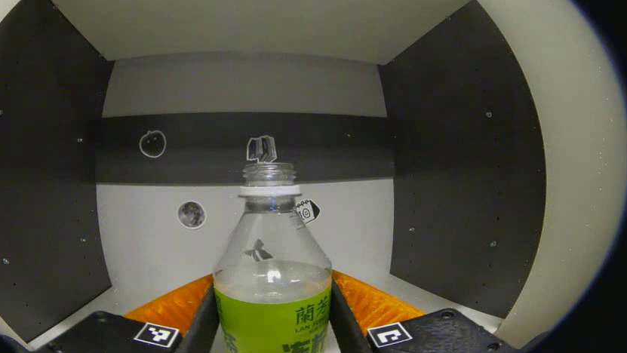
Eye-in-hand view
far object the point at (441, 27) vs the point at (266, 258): the point at (441, 27)
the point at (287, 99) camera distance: 35.3 cm
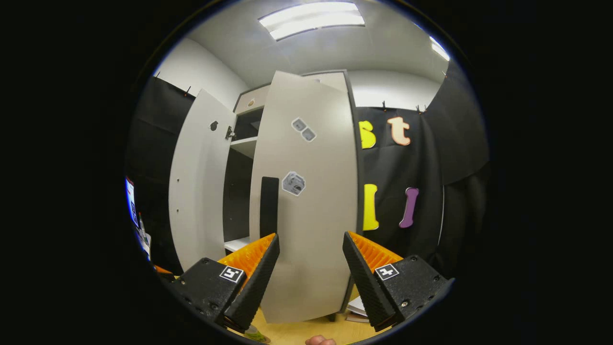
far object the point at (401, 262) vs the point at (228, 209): the point at (228, 209)
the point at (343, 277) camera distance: 27.6 cm
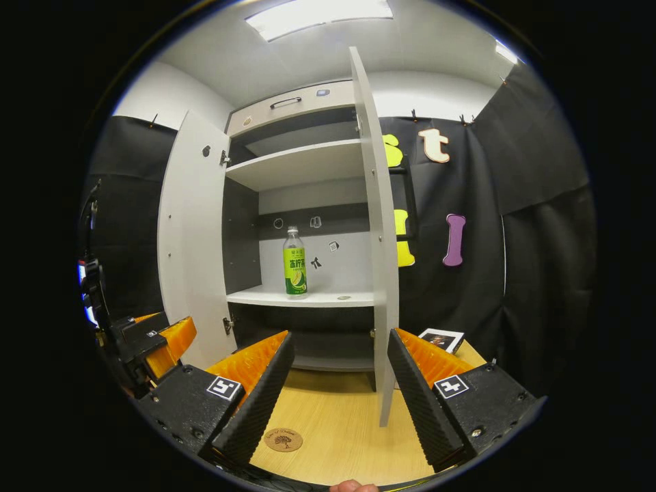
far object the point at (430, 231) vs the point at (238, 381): the point at (430, 231)
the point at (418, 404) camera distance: 6.0 cm
